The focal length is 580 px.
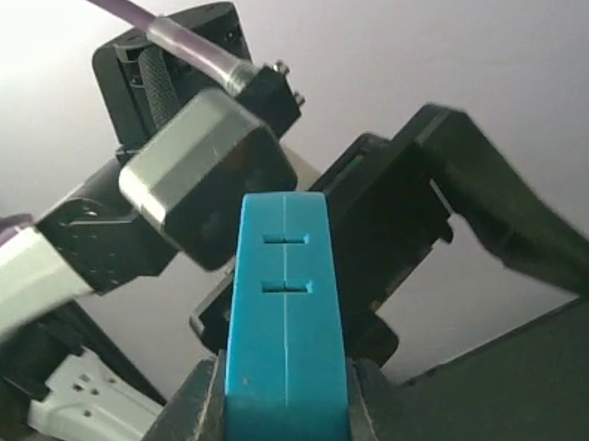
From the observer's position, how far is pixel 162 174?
0.160m

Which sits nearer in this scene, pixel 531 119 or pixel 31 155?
pixel 531 119

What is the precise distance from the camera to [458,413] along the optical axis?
0.646 meters

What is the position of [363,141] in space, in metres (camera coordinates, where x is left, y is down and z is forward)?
(-0.026, -0.031, 0.225)

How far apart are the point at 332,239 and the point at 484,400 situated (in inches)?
19.92

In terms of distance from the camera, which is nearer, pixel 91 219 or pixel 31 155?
pixel 91 219

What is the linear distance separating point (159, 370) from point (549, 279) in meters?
0.730

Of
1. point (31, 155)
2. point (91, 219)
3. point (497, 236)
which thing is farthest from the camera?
point (31, 155)

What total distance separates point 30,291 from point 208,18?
0.235m

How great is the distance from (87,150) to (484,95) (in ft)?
1.561

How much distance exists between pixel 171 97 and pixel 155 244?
81mm

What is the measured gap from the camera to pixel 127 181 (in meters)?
0.165

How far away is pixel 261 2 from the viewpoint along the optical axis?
2.039ft

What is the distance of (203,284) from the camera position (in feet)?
2.532

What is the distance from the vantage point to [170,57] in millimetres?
235

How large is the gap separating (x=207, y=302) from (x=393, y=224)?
7.5cm

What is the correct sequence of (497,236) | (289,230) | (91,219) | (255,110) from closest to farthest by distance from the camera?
1. (289,230)
2. (255,110)
3. (497,236)
4. (91,219)

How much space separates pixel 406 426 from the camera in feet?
0.228

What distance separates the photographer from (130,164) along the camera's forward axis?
0.166 m

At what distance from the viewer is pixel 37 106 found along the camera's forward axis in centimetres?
68.6

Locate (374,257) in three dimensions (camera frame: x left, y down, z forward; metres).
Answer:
(-0.030, 0.014, 0.221)

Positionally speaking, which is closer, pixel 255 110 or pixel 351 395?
pixel 351 395

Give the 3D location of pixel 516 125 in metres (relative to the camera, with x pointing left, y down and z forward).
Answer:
(-0.252, -0.108, 0.665)
